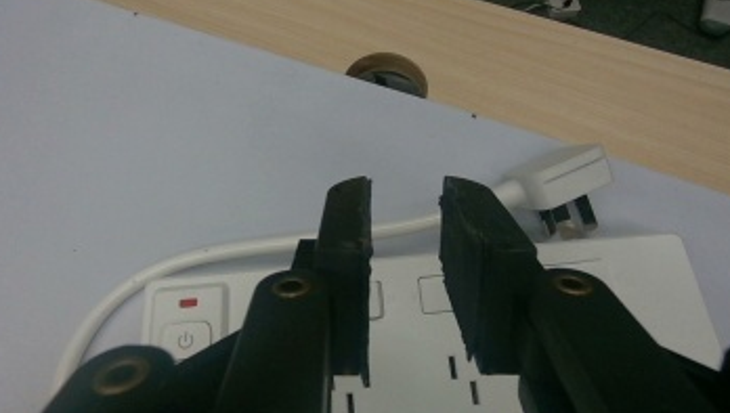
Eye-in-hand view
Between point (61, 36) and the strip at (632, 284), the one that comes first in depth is the strip at (632, 284).
